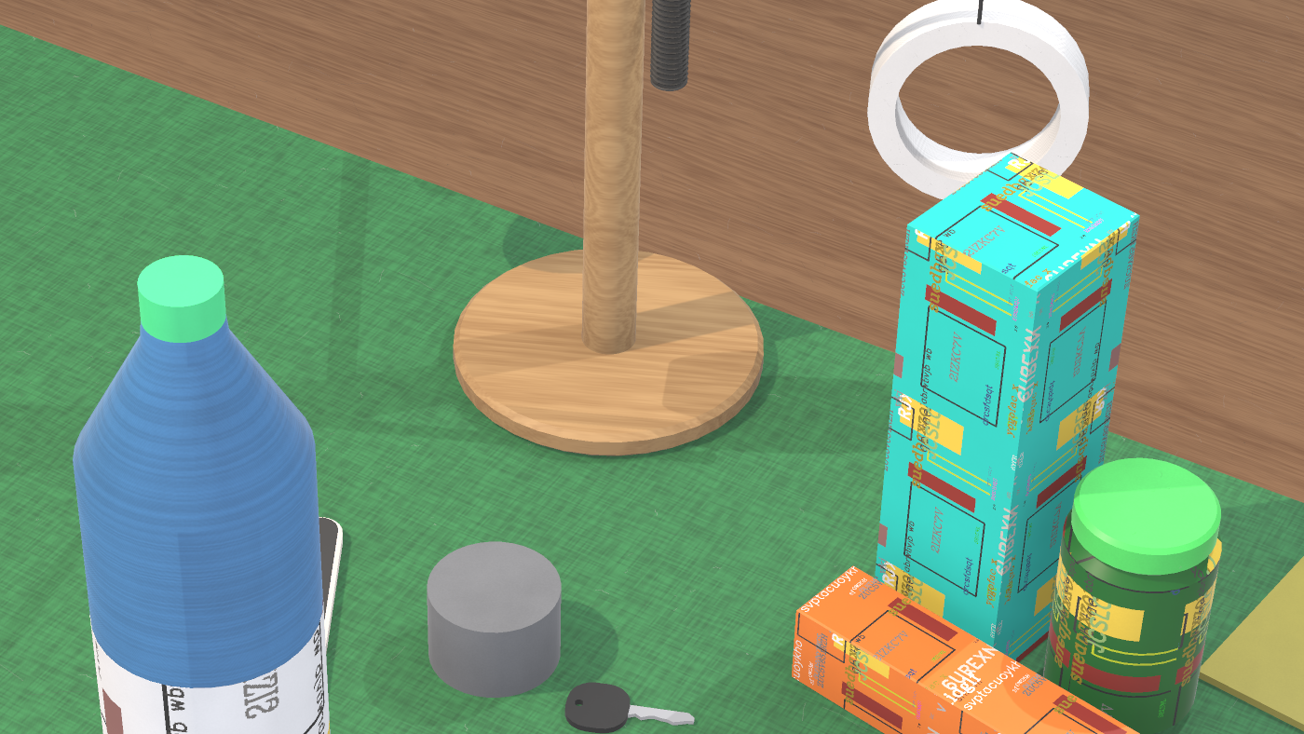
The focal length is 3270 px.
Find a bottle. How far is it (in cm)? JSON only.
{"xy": [200, 529], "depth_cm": 116.3}
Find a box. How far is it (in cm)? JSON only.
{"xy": [1000, 394], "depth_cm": 134.7}
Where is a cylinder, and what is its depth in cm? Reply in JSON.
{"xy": [494, 619], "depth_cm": 141.3}
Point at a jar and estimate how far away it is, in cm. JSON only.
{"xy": [1135, 591], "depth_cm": 136.1}
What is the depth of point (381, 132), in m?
2.904
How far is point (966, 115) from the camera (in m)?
2.948
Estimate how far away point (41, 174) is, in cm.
172.7
